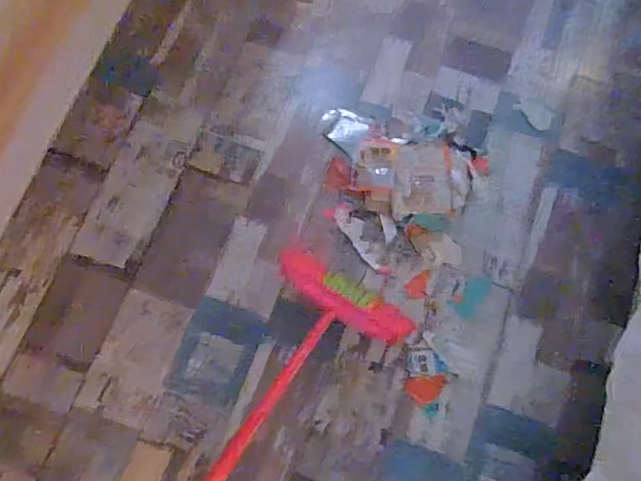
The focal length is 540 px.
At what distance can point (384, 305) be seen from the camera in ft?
4.241

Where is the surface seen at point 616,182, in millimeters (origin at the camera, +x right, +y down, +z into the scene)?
(705, -138, 1279)

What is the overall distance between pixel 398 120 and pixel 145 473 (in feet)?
3.518

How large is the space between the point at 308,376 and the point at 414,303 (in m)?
0.305

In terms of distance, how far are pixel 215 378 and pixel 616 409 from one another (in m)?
0.856

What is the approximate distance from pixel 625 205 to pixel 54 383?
140.7cm

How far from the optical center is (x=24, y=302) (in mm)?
1334

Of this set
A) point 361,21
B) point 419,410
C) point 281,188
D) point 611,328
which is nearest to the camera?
point 611,328

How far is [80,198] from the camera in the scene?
1373mm

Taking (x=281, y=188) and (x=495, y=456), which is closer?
(x=495, y=456)

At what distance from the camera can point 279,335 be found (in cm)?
127.9

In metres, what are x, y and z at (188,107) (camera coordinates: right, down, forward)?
(-0.364, -0.365, 1.479)

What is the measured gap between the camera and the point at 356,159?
1384 mm

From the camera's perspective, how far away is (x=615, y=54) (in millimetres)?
1426

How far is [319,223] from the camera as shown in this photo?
1.364m

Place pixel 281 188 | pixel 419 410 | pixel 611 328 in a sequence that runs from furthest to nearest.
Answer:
pixel 281 188
pixel 419 410
pixel 611 328

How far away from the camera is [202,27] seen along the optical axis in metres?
1.550

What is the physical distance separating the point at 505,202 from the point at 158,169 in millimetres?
904

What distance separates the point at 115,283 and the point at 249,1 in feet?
2.910

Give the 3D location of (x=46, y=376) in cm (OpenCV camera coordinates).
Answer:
(-65.6, 32.5, 128.4)

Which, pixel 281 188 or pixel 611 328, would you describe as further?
pixel 281 188

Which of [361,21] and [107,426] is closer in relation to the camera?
[107,426]

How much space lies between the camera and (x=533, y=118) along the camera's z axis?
55.73 inches
